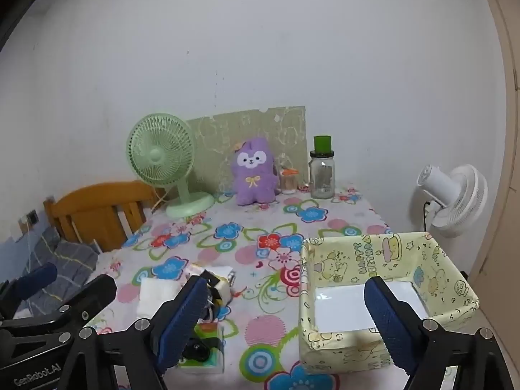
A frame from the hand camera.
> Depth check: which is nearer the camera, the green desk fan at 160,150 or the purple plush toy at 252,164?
green desk fan
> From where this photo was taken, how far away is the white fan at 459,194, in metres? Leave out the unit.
0.589
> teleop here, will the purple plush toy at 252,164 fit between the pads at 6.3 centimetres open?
No.
